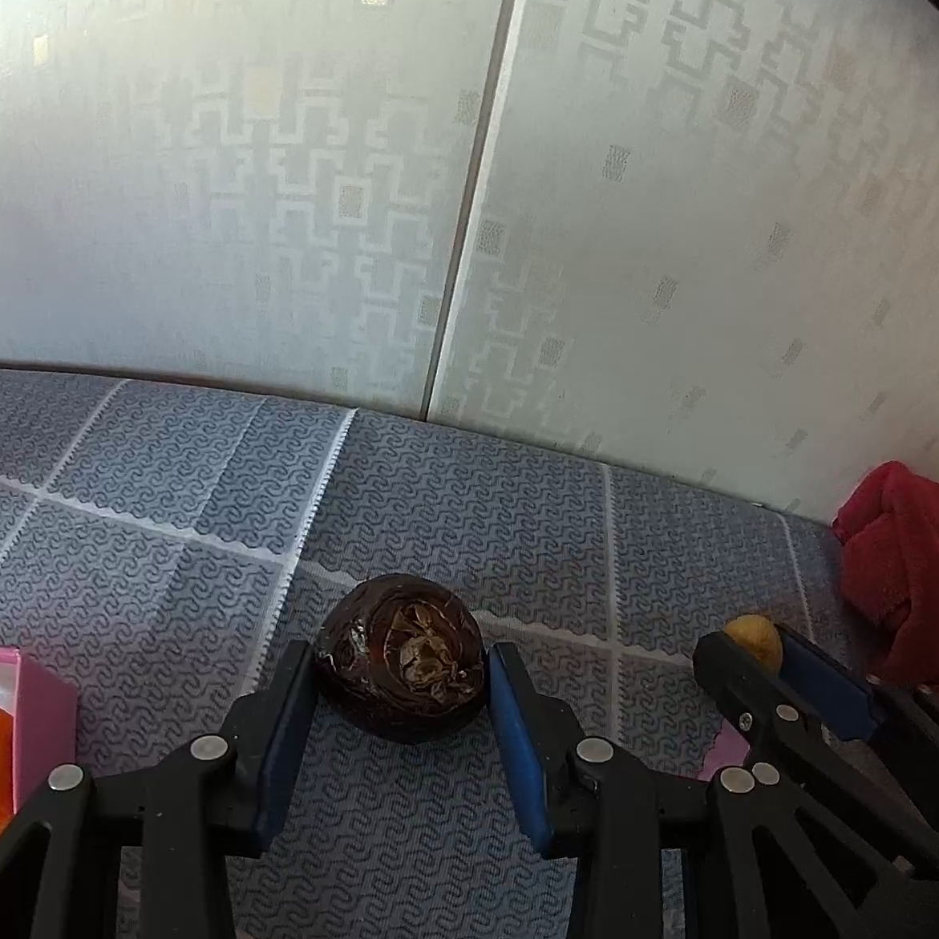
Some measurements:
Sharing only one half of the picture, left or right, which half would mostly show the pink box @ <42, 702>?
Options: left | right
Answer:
left
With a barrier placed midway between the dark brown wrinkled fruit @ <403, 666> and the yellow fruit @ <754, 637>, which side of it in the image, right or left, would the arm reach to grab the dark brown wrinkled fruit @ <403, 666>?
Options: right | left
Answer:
left
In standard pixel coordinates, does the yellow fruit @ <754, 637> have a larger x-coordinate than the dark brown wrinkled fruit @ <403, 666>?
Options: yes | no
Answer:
yes
